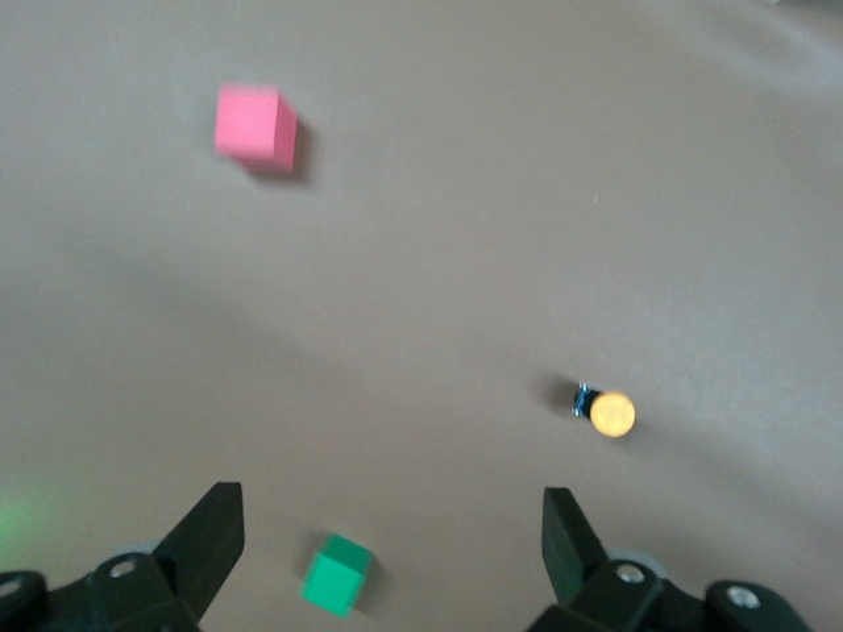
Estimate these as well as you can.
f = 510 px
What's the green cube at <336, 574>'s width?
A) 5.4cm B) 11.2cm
A
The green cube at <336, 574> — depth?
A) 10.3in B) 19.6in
B
